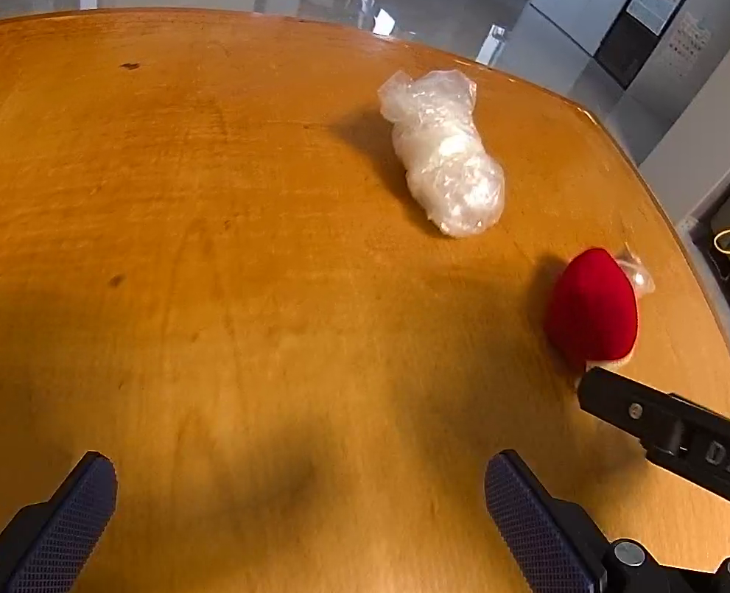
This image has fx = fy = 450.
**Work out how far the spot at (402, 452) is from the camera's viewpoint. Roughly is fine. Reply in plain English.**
The photo places the spot at (402, 452) at a depth of 7 inches.

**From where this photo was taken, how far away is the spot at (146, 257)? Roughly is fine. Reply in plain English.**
From where the picture was taken, the spot at (146, 257) is about 7 inches away.

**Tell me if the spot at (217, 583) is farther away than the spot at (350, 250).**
No

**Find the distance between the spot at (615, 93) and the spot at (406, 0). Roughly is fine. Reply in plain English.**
From the spot at (615, 93) to the spot at (406, 0) it is 58 inches.

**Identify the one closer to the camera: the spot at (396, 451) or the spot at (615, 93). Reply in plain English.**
Of the two, the spot at (396, 451) and the spot at (615, 93), the one nearest the camera is the spot at (396, 451).

